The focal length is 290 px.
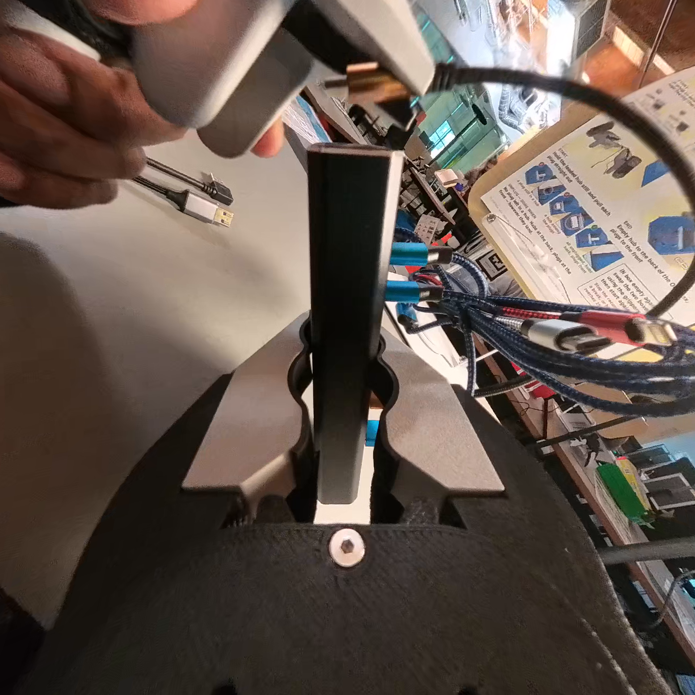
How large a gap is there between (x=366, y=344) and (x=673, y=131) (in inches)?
21.09

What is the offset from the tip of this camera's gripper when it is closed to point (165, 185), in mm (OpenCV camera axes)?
(-135, -109, 65)

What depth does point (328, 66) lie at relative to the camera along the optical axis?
0.322 ft

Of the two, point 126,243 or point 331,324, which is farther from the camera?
point 126,243

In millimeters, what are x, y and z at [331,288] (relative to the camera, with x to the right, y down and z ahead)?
(-5, -18, 87)

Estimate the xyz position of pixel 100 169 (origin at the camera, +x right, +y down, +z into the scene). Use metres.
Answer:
(-0.090, -0.065, 0.106)

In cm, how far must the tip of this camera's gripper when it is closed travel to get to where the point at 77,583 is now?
12.5

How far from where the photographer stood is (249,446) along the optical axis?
0.238 feet

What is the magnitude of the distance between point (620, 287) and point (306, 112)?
66.5 centimetres

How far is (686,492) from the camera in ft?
8.23

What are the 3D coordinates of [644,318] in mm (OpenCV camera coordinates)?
(73, -7, 72)

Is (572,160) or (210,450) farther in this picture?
(572,160)

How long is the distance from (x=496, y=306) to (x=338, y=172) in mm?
79

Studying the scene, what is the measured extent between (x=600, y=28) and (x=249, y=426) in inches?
201.55

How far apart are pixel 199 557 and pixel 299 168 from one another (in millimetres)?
496

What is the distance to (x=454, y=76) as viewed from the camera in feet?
0.28

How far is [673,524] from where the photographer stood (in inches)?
100.38

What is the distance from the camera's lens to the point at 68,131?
9.5 centimetres

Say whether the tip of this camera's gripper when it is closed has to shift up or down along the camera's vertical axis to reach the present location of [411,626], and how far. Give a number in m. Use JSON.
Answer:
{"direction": "down", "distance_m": 0.054}

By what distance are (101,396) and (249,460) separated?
0.10m

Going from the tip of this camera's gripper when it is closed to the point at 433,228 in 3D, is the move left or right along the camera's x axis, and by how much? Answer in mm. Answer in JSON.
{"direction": "right", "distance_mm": 1191}

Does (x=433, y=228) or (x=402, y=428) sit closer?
(x=402, y=428)

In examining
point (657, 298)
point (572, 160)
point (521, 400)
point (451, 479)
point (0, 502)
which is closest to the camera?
point (451, 479)

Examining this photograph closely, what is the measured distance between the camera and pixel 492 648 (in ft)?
0.13

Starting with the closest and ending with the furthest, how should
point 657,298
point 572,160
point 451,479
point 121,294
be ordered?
point 451,479, point 121,294, point 657,298, point 572,160

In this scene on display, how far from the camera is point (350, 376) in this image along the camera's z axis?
106 millimetres

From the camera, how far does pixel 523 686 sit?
0.04 meters
